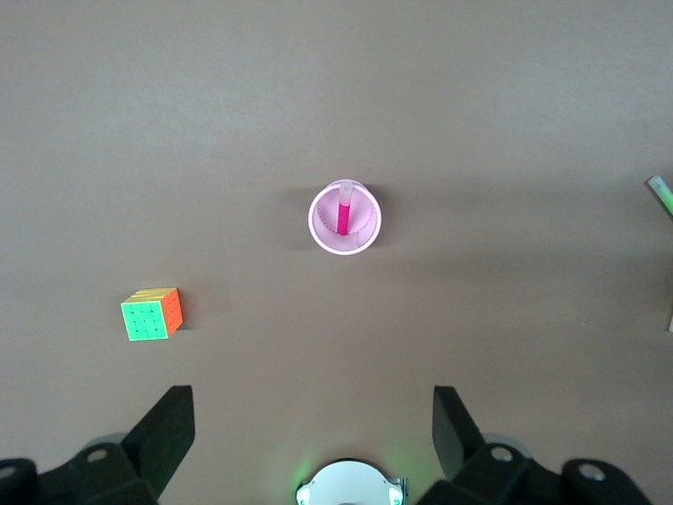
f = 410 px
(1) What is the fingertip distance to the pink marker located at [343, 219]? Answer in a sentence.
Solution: The gap from the gripper tips to the pink marker located at [343, 219] is around 406 millimetres.
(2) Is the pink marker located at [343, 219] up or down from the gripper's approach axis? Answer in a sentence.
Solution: In gripper coordinates, the vertical direction toward the pink marker located at [343, 219] is up.
